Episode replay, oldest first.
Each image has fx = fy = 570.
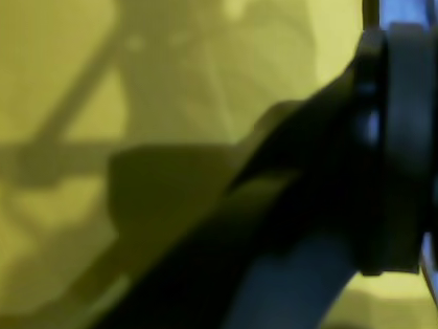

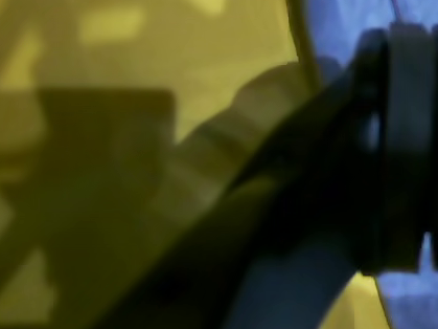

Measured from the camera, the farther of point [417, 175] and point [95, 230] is point [95, 230].
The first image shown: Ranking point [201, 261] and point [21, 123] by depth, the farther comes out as point [21, 123].
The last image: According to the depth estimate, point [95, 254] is 17.8 centimeters from the camera.
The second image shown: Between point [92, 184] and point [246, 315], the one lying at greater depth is point [92, 184].
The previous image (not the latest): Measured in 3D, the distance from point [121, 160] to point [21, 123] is 4.0 centimeters.
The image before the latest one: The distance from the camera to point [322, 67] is 22.5 centimeters.
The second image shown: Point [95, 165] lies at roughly 17.6 centimeters from the camera.
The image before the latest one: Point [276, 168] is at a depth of 8.9 centimeters.
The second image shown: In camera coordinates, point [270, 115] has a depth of 17.1 centimeters.
